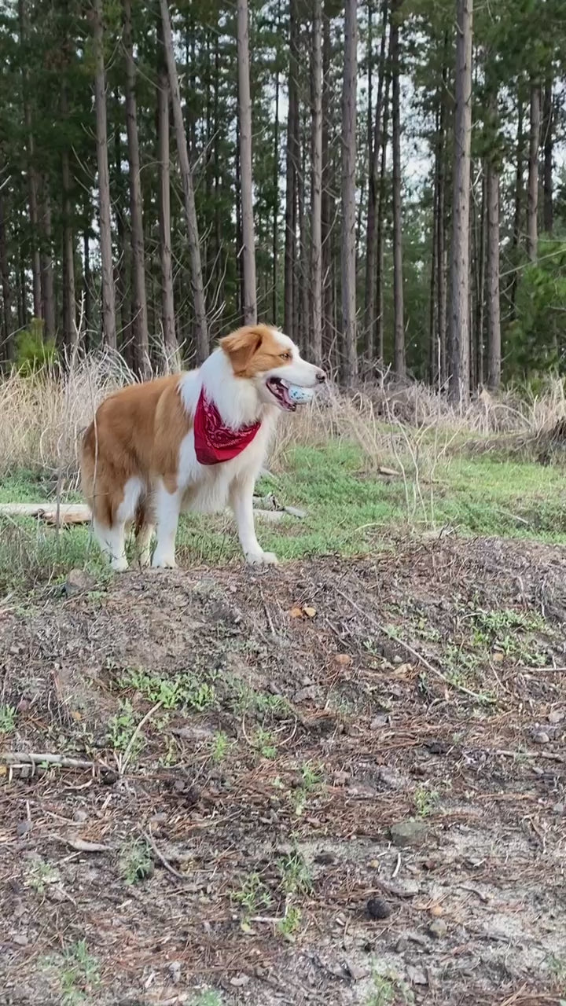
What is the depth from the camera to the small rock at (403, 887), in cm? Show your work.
Edges: (388, 888), (419, 888)
Real size across the line of sight ≈ 7.9 cm
Apparent size = 419 − 388 = 31 px
Focal length ≈ 800 px
Distance from the camera = focal length × real size / apparent size = 800 × 7.9 / 31 = 203.9 cm
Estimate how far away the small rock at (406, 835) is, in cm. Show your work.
Edges: (389, 832), (428, 832)
Real size across the line of sight ≈ 10.7 cm
Apparent size = 428 − 389 = 39 px
Distance from the camera = focal length × real size / apparent size = 800 × 10.7 / 39 = 219.5 cm
